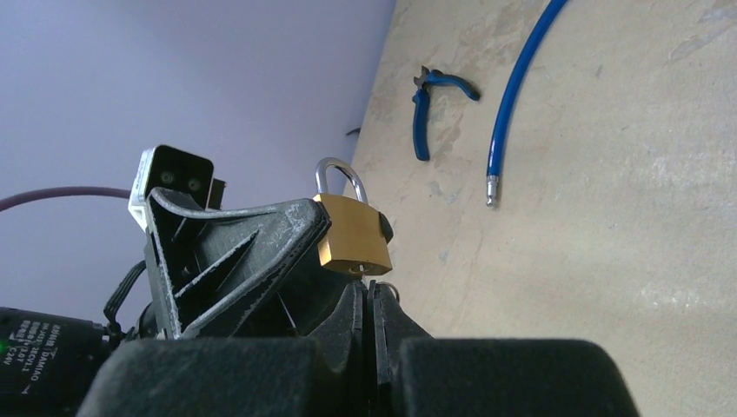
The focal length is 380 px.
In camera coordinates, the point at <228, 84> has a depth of 65 centimeters.
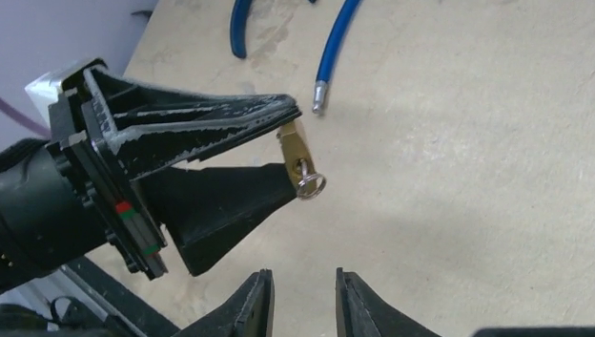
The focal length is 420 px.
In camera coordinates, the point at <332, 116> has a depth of 39 centimeters.
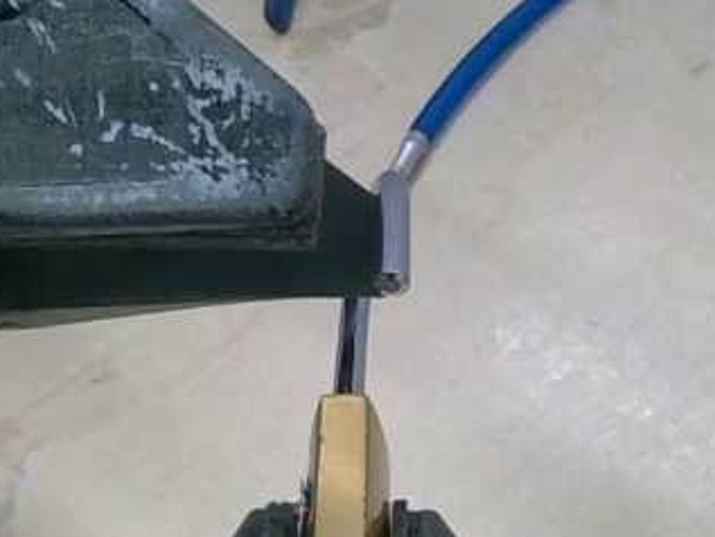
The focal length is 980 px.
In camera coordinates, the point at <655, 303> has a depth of 38 centimeters.
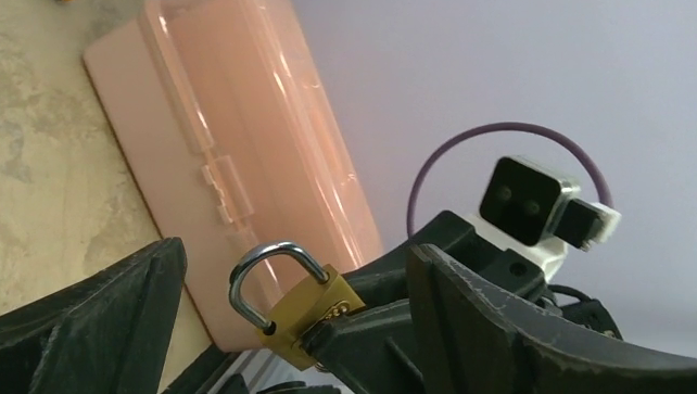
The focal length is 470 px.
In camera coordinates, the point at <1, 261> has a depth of 34 centimeters.
